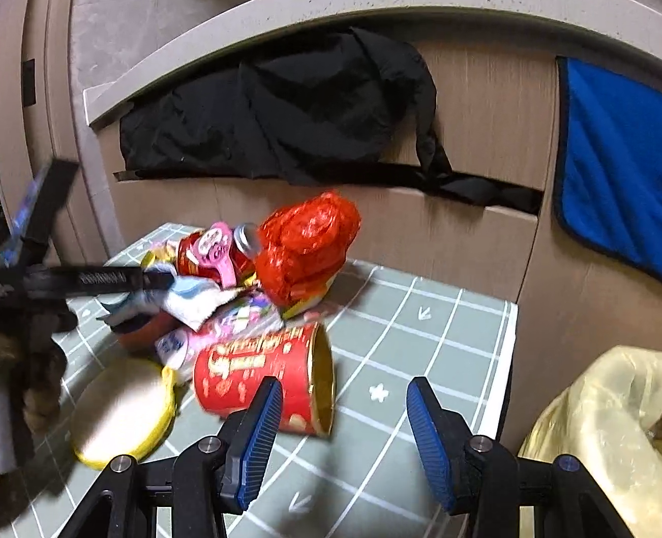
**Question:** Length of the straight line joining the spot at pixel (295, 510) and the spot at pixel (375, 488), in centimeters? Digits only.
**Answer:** 4.9

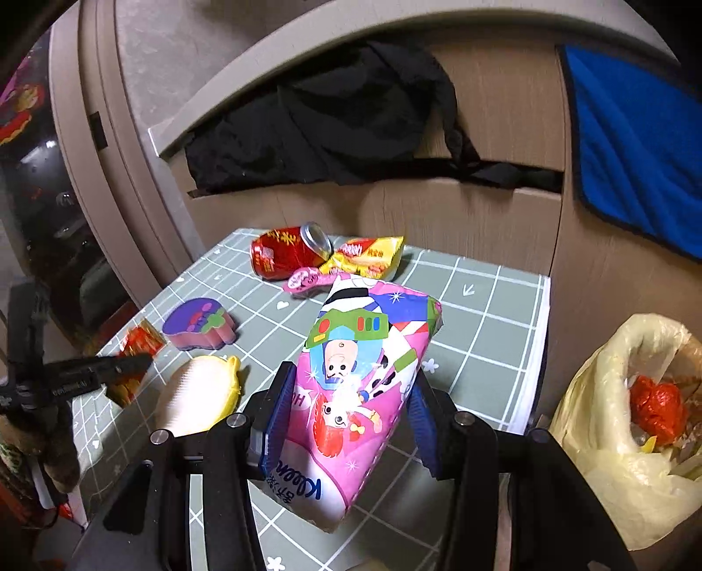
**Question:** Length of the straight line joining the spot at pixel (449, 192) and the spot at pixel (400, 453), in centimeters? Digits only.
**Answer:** 26.2

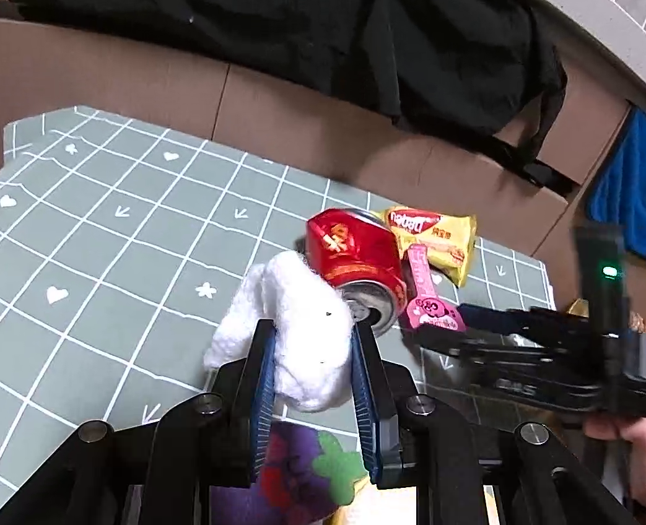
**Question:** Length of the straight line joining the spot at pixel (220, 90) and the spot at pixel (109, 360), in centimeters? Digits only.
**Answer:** 29.4

